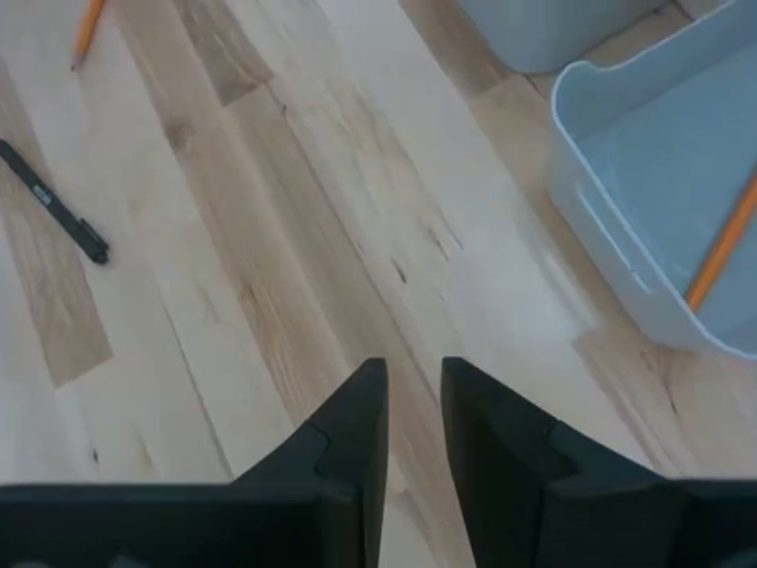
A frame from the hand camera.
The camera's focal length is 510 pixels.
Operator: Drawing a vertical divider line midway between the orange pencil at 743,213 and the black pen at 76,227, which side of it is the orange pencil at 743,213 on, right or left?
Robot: Right
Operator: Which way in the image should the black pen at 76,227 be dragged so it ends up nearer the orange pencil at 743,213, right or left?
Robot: Right
